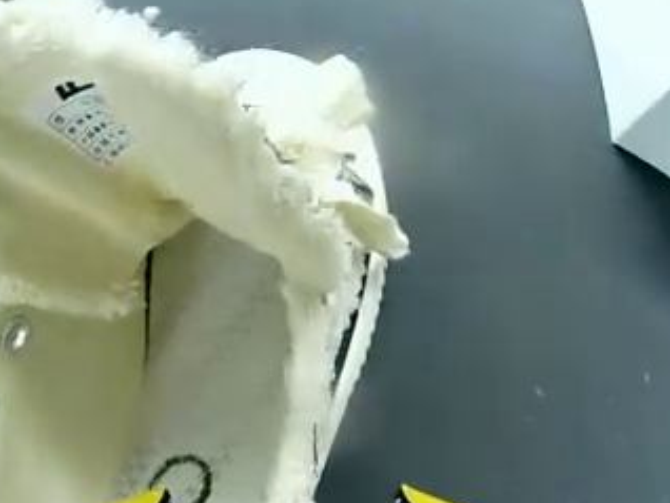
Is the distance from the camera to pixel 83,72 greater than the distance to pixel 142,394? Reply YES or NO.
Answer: NO
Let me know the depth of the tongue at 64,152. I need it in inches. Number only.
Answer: 3.2
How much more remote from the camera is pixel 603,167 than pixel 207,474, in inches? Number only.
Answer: 3.1
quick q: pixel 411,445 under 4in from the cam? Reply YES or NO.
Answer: NO
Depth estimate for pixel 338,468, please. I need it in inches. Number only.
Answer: 6.2
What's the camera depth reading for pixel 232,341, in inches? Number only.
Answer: 6.6
